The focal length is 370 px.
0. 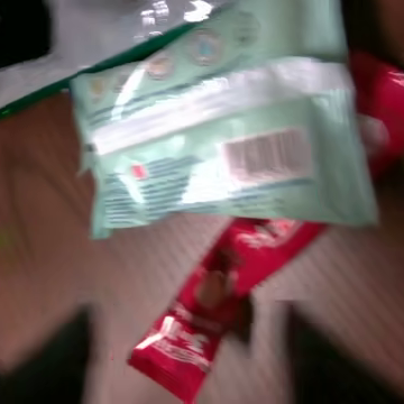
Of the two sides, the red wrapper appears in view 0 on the right.
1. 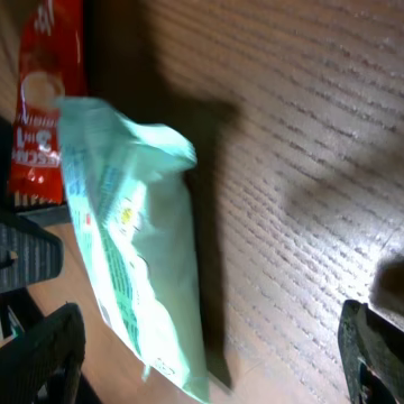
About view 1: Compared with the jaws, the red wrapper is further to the left in the image.
